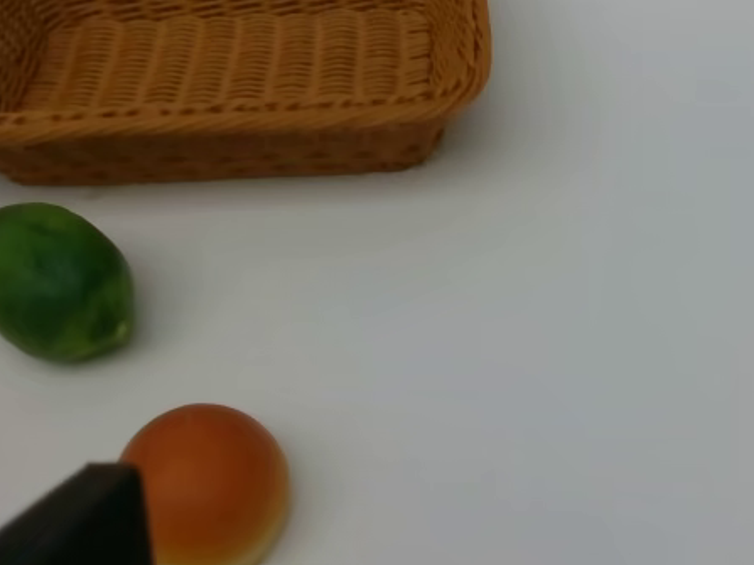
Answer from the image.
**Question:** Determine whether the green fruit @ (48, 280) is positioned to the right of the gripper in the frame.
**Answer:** no

